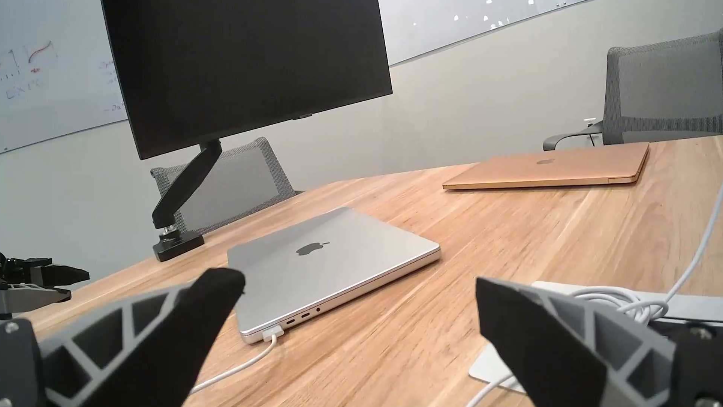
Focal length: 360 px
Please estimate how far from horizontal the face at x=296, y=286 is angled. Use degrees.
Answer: 1 deg
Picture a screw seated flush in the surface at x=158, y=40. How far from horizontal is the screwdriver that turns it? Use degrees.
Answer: 7 deg
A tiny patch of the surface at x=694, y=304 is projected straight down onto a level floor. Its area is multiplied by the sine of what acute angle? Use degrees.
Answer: 90 deg
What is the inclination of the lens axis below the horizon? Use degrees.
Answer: 13 deg
